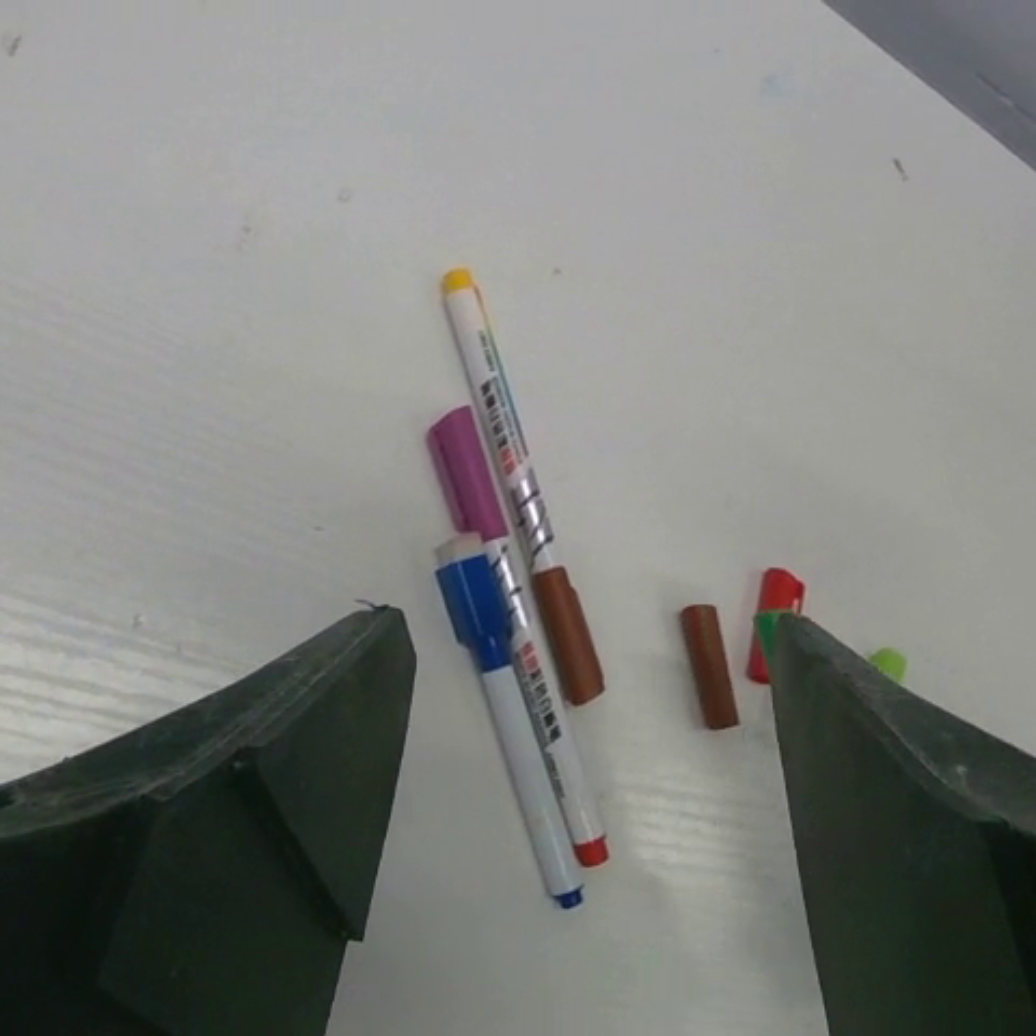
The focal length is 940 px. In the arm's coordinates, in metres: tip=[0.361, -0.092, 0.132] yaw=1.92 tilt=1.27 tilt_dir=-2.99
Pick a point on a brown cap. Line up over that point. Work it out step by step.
Brown cap: at (702, 635)
Spot straight below the gripper: (354, 716)
Gap right in the picture ~ 0.111 m
Gap up in the picture ~ 0.034 m
Picture right, in the arm's axes = (cos(yaw), sin(yaw)) = (cos(1.92), sin(1.92)) = (-0.342, 0.940)
Picture up, in the arm's axes = (-sin(yaw), cos(yaw)) = (-0.940, -0.342)
Move = gap right * picture right + gap up * picture up = 0.111 * (-0.342, 0.940) + 0.034 * (-0.940, -0.342) = (-0.070, 0.093) m
Goal = tip + move = (0.361, -0.092) + (-0.070, 0.093) = (0.291, 0.001) m
Distance to move = sqrt((-0.070)**2 + 0.093**2) = 0.116 m
Lined up already (within 0.02 m)? 0.116 >= 0.02, so no
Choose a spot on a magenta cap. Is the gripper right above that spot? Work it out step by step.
Magenta cap: at (454, 443)
Spot straight below the gripper: (354, 716)
Gap right in the picture ~ 0.020 m
Gap up in the picture ~ 0.080 m
Picture right, in the arm's axes = (cos(yaw), sin(yaw)) = (cos(1.92), sin(1.92)) = (-0.342, 0.940)
Picture up, in the arm's axes = (-sin(yaw), cos(yaw)) = (-0.940, -0.342)
Move = gap right * picture right + gap up * picture up = 0.020 * (-0.342, 0.940) + 0.080 * (-0.940, -0.342) = (-0.082, -0.009) m
Goal = tip + move = (0.361, -0.092) + (-0.082, -0.009) = (0.279, -0.101) m
Distance to move = sqrt((-0.082)**2 + (-0.009)**2) = 0.082 m
Lined up (within 0.02 m)? 0.082 >= 0.02, so no
